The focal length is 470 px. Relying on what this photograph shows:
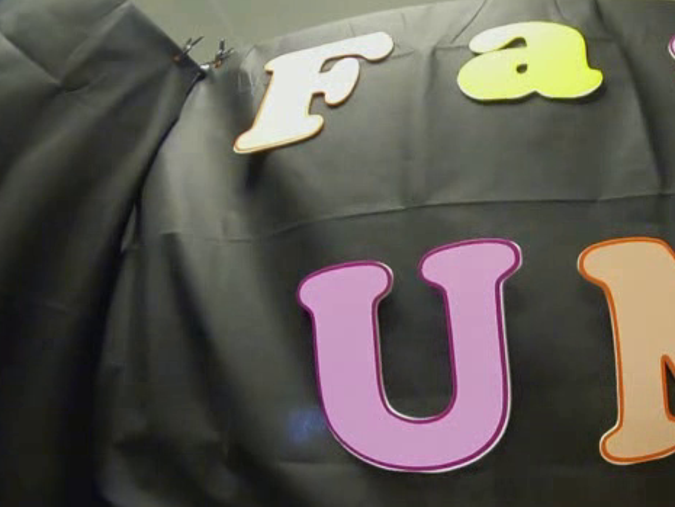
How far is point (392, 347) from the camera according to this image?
55.9 cm

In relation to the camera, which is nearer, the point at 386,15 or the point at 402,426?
the point at 402,426

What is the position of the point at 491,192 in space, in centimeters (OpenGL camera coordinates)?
(19.4, 9.5, -58.4)

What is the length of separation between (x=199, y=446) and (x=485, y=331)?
1.565ft

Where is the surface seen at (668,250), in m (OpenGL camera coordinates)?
(0.378, 0.022, -0.445)

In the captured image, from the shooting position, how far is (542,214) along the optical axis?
0.541 metres

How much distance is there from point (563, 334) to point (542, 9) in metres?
0.704

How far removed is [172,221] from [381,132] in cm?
39.3

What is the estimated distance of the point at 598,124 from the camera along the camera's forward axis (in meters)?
0.570

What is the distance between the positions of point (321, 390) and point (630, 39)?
0.827 metres

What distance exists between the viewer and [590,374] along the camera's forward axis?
44.2 cm

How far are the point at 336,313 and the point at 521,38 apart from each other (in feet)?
1.993

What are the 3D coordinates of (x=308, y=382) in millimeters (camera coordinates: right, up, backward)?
(-44, -188, -596)

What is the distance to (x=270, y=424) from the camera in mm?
599

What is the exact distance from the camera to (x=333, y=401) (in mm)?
566

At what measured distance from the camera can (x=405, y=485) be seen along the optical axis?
49.2 centimetres

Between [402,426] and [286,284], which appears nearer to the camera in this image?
[402,426]

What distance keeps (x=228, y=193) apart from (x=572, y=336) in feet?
1.969

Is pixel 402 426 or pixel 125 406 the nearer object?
pixel 402 426

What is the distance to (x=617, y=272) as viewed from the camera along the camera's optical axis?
463mm

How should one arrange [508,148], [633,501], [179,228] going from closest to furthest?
[633,501] → [508,148] → [179,228]

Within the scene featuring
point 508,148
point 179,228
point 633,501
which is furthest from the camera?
point 179,228

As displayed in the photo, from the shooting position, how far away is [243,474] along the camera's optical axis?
606mm
